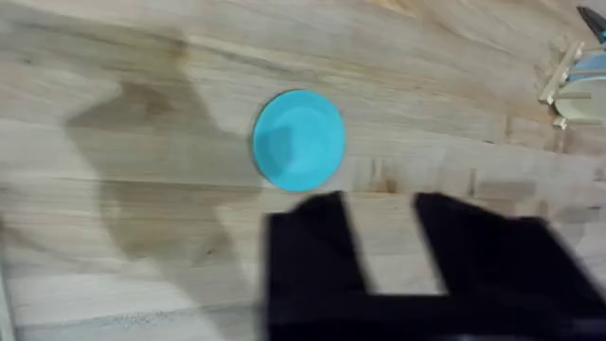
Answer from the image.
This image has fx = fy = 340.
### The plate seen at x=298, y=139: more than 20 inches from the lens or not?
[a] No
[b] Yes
a

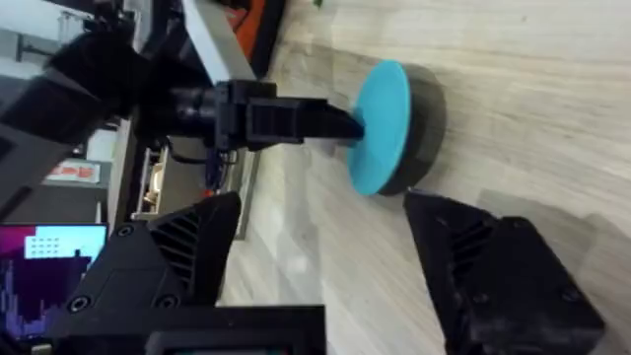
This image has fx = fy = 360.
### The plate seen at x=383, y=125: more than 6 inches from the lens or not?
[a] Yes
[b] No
a

